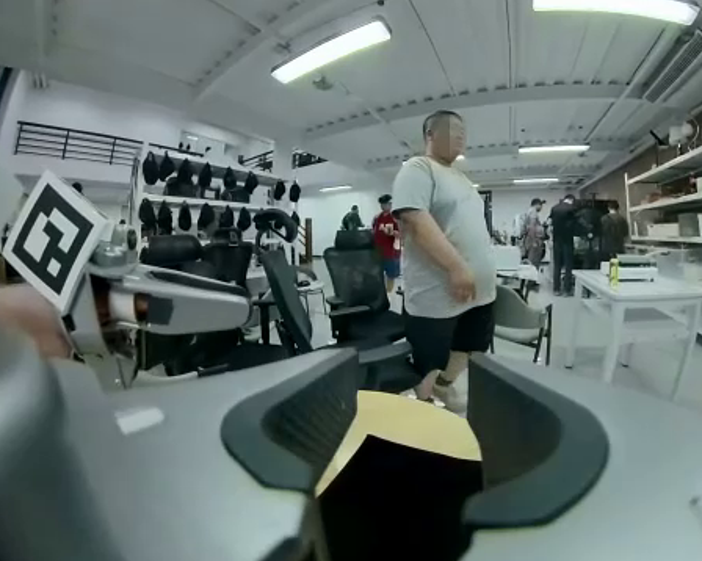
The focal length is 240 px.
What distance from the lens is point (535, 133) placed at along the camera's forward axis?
8.903 ft

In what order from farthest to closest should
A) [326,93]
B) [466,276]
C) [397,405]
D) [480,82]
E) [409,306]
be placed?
[326,93]
[480,82]
[409,306]
[466,276]
[397,405]

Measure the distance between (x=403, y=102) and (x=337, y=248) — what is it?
2322mm

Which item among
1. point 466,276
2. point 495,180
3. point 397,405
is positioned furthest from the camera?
point 495,180

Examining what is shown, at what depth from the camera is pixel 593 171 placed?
260.9 centimetres

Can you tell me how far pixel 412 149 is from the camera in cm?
408.1

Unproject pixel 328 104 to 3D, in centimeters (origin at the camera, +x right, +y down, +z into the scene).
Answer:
(-44.1, -240.2, 279.0)

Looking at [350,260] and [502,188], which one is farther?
[502,188]

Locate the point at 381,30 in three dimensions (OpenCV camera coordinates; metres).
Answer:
(0.092, -1.676, 1.070)

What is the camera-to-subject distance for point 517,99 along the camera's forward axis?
175.7 centimetres

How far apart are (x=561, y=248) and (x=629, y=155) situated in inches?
87.02

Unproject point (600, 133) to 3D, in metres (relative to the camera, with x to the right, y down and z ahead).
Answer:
(4.082, -2.348, 2.013)

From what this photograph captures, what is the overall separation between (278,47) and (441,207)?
7.752 feet

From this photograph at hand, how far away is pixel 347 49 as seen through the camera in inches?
51.26

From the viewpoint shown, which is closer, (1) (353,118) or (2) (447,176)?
(2) (447,176)

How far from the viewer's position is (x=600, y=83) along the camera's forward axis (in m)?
1.08

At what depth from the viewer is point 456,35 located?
48.58 inches

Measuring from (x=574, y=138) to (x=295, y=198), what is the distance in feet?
16.12

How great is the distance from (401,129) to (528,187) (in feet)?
9.07

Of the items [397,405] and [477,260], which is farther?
[477,260]

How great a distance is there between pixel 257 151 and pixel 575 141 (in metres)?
9.15

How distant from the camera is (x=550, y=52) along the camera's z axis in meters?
1.03

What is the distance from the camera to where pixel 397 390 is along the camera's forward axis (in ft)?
3.33
